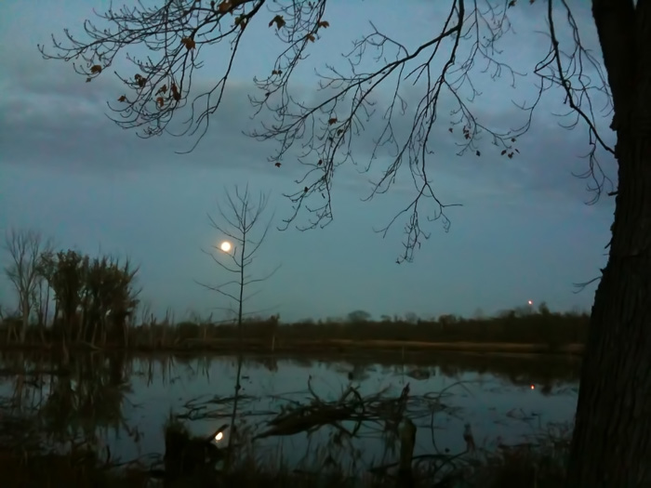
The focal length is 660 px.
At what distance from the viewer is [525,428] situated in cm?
907

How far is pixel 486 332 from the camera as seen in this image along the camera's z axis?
1180 cm

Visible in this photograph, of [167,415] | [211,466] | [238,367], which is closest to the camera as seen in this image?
[211,466]

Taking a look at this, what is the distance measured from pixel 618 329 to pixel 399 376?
649 centimetres

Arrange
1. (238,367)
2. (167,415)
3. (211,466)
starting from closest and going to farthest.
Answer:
(211,466) < (167,415) < (238,367)

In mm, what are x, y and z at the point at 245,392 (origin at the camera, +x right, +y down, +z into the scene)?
(-1184, 2216, 9859)

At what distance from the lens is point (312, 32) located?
23.7 ft

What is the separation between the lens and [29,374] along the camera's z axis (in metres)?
11.3

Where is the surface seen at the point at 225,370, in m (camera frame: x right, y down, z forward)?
(-1.64, 2.07, 10.83)

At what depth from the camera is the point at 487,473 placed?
7391 mm

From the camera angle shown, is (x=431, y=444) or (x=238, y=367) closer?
(x=431, y=444)

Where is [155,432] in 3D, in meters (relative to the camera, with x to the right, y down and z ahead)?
(-2.18, 2.42, 8.49)

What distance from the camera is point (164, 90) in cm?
670

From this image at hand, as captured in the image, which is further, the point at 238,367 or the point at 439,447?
the point at 238,367

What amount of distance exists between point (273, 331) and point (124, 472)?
4.31m

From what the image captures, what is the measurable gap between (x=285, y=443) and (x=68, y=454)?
2540 millimetres

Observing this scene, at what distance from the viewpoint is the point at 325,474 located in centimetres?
718

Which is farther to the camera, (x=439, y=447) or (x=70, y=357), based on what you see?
(x=70, y=357)

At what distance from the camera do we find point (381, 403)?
9.01m

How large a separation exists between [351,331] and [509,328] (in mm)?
2813

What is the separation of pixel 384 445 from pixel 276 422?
1490mm

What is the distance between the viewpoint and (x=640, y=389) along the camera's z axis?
408 cm

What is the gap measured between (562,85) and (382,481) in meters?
4.73
